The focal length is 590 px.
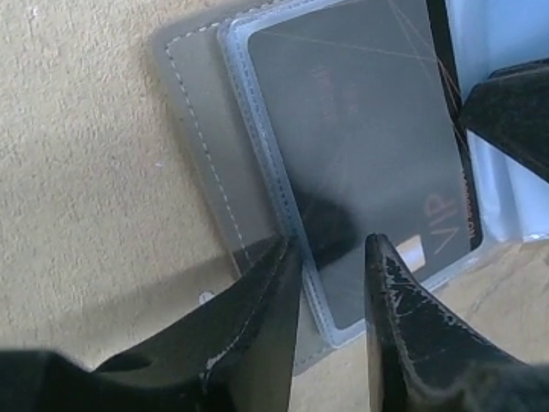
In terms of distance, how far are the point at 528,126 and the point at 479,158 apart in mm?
25

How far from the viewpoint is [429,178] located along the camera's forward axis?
16.3 centimetres

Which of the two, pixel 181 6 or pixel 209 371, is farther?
pixel 181 6

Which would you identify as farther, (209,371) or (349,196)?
(349,196)

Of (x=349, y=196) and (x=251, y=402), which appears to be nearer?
(x=251, y=402)

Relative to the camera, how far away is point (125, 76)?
0.134 m

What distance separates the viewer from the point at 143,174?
14.3cm

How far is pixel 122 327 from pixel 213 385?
3.79 inches

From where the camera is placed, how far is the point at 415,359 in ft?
0.243

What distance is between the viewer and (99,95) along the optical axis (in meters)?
0.133

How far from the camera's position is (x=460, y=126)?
16.1 cm

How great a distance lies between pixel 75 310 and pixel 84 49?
6.1cm

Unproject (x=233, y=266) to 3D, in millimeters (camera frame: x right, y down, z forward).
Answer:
(-10, 16, 161)

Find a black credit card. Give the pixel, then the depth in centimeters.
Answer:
[358,143], 15.1 centimeters

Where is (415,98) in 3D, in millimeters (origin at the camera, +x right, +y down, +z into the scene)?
(37, -29, 153)

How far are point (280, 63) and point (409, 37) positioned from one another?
3.6 centimetres

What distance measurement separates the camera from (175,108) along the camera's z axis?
14.0 centimetres

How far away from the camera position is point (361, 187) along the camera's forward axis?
156 millimetres
